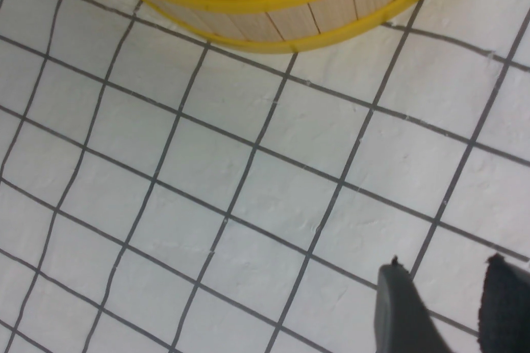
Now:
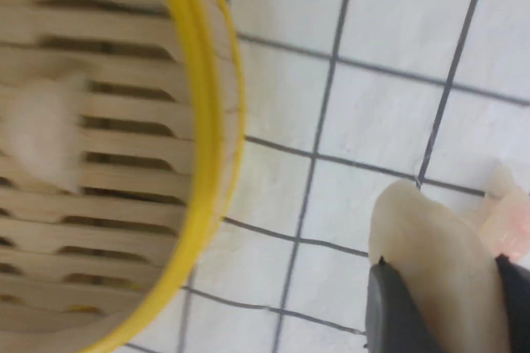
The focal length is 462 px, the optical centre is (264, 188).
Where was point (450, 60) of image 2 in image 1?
out of view
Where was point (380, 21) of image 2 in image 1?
out of view
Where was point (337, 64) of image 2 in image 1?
out of view
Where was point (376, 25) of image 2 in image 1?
out of view
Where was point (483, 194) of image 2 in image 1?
out of view
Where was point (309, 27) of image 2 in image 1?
out of view
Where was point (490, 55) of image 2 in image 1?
out of view
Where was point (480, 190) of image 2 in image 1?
out of view
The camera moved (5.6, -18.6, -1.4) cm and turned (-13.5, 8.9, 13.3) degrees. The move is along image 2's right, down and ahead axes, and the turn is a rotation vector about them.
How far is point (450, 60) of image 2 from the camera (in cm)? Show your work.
In image 1: out of view, so can't triangulate
Depth ≈ 18.2 cm
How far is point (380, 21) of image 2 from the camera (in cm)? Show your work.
In image 1: out of view, so can't triangulate
Depth ≈ 17.9 cm
